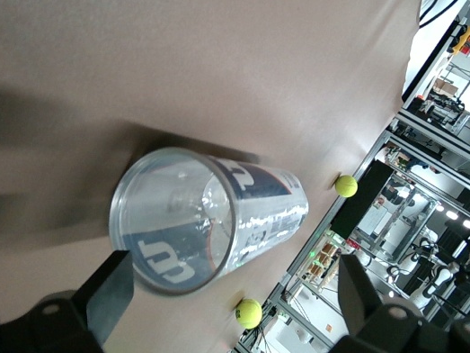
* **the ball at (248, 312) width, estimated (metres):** 0.066
